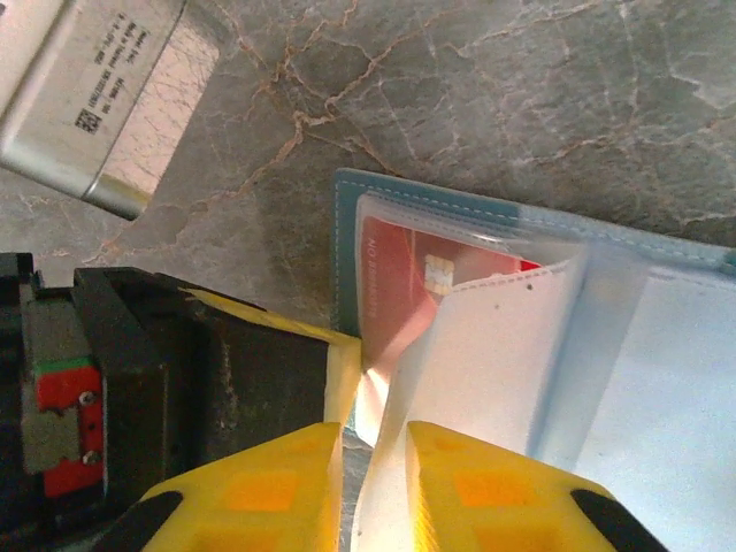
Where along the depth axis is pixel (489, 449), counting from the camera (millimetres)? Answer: 76
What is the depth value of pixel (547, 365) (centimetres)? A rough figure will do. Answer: 12
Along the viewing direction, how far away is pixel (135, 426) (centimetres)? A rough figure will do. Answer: 7
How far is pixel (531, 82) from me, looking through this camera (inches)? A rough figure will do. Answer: 4
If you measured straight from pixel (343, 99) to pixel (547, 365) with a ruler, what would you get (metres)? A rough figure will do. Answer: 0.09
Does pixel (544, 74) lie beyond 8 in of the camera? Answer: No
